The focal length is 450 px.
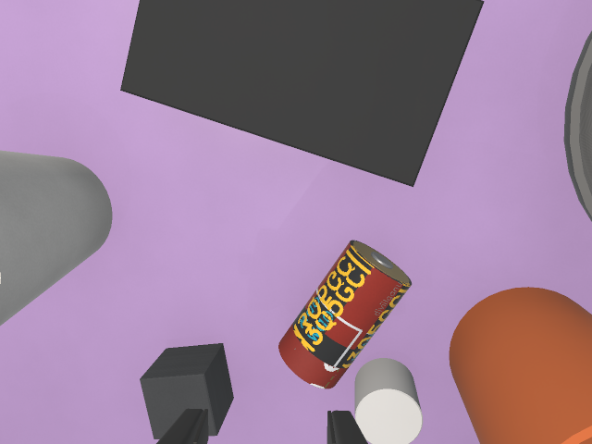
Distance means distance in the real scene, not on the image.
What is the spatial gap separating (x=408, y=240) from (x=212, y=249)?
0.317 ft

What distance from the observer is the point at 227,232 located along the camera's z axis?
0.225m

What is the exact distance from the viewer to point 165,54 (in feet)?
0.569

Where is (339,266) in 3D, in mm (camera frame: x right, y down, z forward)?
(19, 20, 196)

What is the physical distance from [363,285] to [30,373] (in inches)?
7.88

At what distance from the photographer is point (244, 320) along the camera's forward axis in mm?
233

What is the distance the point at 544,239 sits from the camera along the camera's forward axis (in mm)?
207

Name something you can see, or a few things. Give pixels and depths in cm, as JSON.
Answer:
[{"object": "block", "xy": [188, 386], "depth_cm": 20.8}, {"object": "box", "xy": [308, 71], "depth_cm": 16.8}, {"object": "cylinder", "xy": [387, 402], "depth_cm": 20.1}, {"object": "battery", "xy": [342, 314], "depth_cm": 19.1}]

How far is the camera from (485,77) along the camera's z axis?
0.196 meters

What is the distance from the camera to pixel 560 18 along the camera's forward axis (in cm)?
18.8

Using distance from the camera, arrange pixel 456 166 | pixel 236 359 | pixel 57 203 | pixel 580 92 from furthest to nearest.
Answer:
pixel 236 359 → pixel 456 166 → pixel 57 203 → pixel 580 92

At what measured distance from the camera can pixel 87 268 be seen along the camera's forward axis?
23.8 cm

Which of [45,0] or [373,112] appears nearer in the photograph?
[373,112]

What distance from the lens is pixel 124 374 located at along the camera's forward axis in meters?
0.248

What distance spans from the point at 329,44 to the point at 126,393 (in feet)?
0.691

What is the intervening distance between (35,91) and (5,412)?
0.607 feet

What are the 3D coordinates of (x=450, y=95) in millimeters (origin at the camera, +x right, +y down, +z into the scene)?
(68, -56, 199)

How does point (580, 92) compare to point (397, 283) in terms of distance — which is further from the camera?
point (397, 283)
